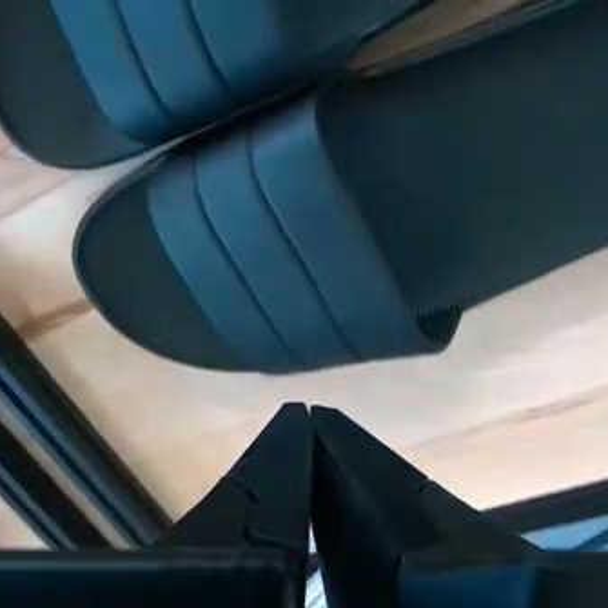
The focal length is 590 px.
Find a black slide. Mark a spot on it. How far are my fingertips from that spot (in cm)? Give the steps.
Where the fingertips would meet: at (318, 435), depth ≈ 11.0 cm
Black slide: at (563, 171), depth ≈ 19.8 cm
Ahead = object depth − fingertip depth = 19.8 − 11.0 = 8.8 cm
Right of the fingertips ≈ 9.1 cm
Down from the fingertips ≈ -7.3 cm
Total distance = √(ahead² + right² + down²) = √(8.8² + 9.1² + (-7.3)²) = 14.6 cm
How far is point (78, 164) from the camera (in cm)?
23.3
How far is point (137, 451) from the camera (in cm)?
34.1
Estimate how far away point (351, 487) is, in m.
0.074
